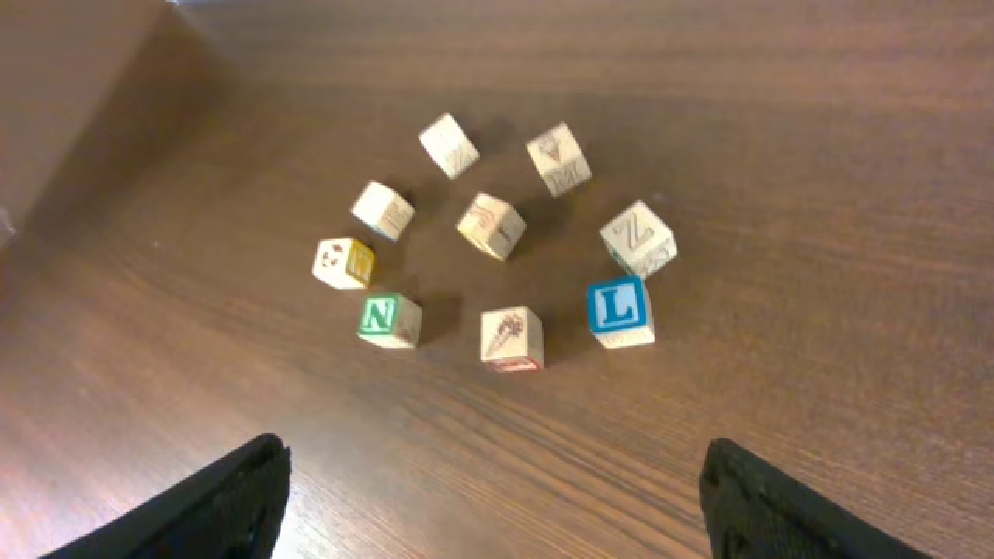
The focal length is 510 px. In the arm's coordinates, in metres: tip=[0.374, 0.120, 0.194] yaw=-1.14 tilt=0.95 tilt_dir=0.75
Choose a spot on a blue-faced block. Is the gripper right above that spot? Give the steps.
Blue-faced block: pixel (618, 309)
Spot straight below the gripper: (648, 501)
Offset right in the image: about 0.001 m
Offset up in the image: about 0.095 m
Image right, in the arm's axes = (cos(yaw), sin(yaw)) = (cos(-1.14), sin(-1.14)) = (0.418, -0.909)
Image up, in the arm's axes = (-sin(yaw), cos(yaw)) = (0.909, 0.418)
Move = offset right * image right + offset up * image up = 0.001 * (0.418, -0.909) + 0.095 * (0.909, 0.418) = (0.087, 0.039) m
Goal = tip + move = (0.374, 0.120) + (0.087, 0.039) = (0.461, 0.159) m
Length of the move = sqrt(0.087^2 + 0.039^2) = 0.095 m
Lined up (within 0.02 m)? 0.095 >= 0.02, so no
